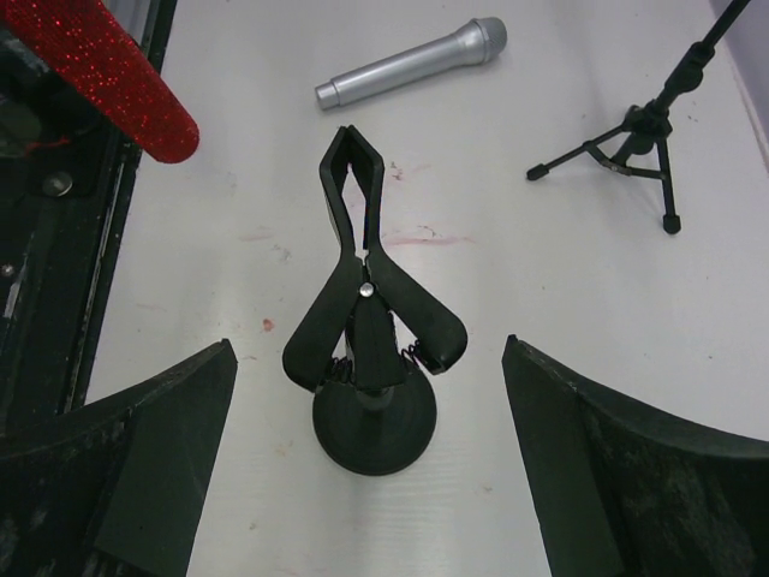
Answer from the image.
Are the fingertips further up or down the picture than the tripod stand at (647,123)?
down
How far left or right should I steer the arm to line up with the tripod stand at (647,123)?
right 24.8 centimetres
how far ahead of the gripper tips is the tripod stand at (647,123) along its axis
31.4 centimetres
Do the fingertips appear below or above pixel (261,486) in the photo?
above
